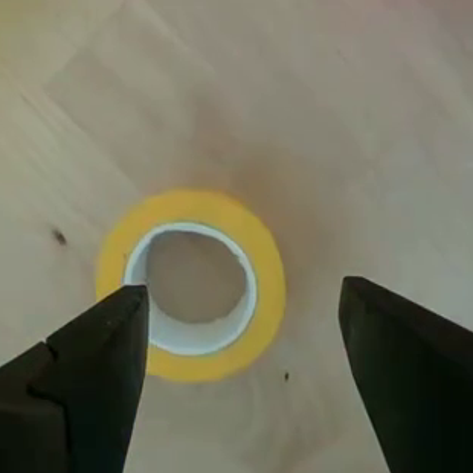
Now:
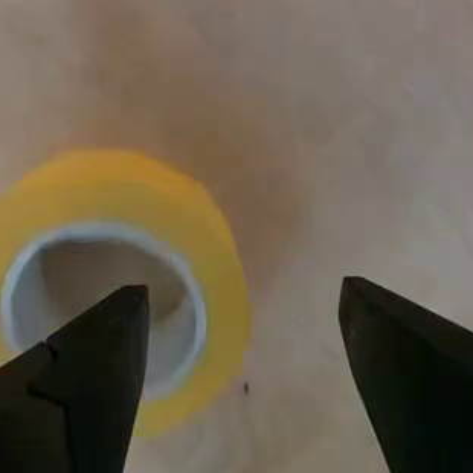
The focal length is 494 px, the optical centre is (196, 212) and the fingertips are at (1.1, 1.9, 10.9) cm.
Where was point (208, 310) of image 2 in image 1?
[257, 290]
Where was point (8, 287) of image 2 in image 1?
[131, 263]
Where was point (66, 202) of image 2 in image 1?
[171, 209]
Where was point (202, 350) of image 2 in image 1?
[249, 324]
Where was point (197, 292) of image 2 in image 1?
[252, 278]
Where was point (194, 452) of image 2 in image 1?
[243, 431]
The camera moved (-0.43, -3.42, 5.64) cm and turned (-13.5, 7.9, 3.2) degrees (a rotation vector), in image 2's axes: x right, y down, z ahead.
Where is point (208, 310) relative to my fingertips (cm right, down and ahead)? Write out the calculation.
Match in image 1: (257, 290)
Lens distortion: small
Corrected for the turn = (257, 290) rotated by (13.5, -7.9, -3.2) degrees = (189, 171)
Shift in y = 171 − 310 = -139 px
Pixels from centre = 171 − 212 = -41 px
Depth = (focal length × move down − pixels from centre × move ahead) / shift = (494 × (-3.42) − (-41) × 5.64) / (-139) = (-1689.48 − (-231.24)) / (-139) = -1458.24 / (-139) = 10.5 cm
Right of the camera = (x − centre x) × depth / focal length = (208 − 196) × 10.5 / 494 = 0.3 cm
Down from the camera = (y − centre y) × depth / focal length = (310 − 212) × 10.5 / 494 = 2.1 cm
Offset = (right, down, depth) − fingertips = (0.3, 2.1, 10.5) − (1.1, 1.9, 10.9) = (-0.8, 0.2, -0.4) cm
Between the fingers? yes
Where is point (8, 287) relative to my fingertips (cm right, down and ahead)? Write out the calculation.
Match in image 1: (131, 263)
Lens distortion: small
Corrected for the turn = (131, 263) rotated by (13.5, -7.9, -3.2) degrees = (59, 151)
Shift in y = 151 − 287 = -136 px
Pixels from centre = 151 − 212 = -61 px
Depth = (focal length × move down − pixels from centre × move ahead) / shift = (494 × (-3.42) − (-61) × 5.64) / (-136) = (-1689.48 − (-344.04)) / (-136) = -1345.44 / (-136) = 9.9 cm
Right of the camera = (x − centre x) × depth / focal length = (8 − 196) × 9.9 / 494 = -3.8 cm
Down from the camera = (y − centre y) × depth / focal length = (287 − 212) × 9.9 / 494 = 1.5 cm
Offset = (right, down, depth) − fingertips = (-3.8, 1.5, 9.9) − (1.1, 1.9, 10.9) = (-4.9, -0.4, -1.0) cm
Between the fingers? maybe
